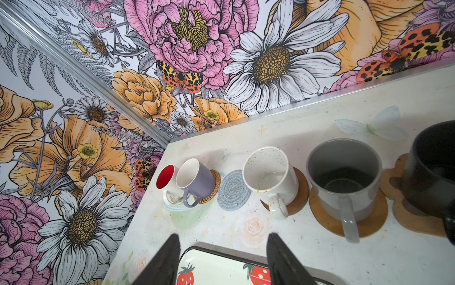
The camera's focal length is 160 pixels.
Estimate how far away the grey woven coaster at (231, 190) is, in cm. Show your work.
Actual size ≈ 10.1 cm
Edges: (225, 176), (239, 208)
Size in the image = √((239 - 225)² + (208 - 176)²) = 35 px
Distance from the camera = focal length · actual size / size in the image = 160 · 10.1 / 35 = 46.2 cm
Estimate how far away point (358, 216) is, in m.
0.24
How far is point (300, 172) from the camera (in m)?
0.35
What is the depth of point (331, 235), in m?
0.28
